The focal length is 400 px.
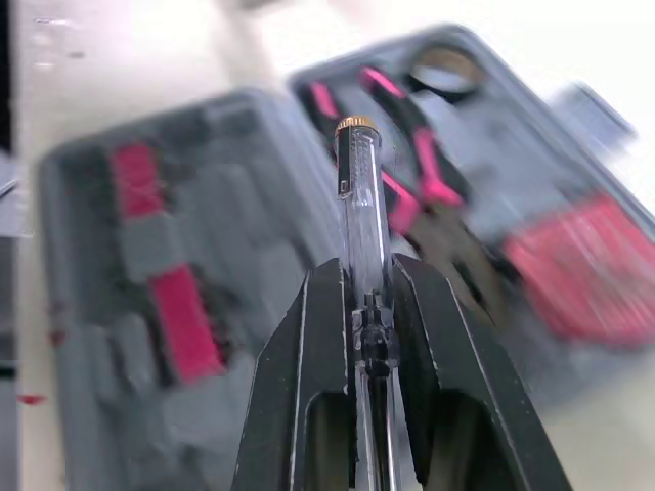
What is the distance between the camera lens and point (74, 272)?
0.17 meters

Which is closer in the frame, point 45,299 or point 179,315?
point 179,315

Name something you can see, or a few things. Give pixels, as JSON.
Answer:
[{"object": "thin clear tester", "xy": [358, 195]}]

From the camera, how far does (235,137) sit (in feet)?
0.68

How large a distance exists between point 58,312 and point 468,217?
17.9 cm

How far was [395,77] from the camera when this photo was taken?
0.21 metres

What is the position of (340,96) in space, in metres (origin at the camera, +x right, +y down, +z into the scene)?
(0.006, -0.077, 0.208)

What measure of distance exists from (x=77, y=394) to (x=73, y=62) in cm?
22.1

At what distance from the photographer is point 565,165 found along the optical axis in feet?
0.61

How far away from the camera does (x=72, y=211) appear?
0.19m

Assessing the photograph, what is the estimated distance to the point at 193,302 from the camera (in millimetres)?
161

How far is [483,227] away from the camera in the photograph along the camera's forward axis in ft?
0.57

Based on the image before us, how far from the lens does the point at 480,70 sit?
215 millimetres

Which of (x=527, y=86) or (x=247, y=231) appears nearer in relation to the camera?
(x=247, y=231)

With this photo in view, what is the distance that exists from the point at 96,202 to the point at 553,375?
21.5cm

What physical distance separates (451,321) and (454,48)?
0.20 meters

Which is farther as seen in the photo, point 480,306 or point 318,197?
point 318,197

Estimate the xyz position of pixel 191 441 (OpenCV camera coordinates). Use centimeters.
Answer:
(-5.0, 7.2, 14.6)
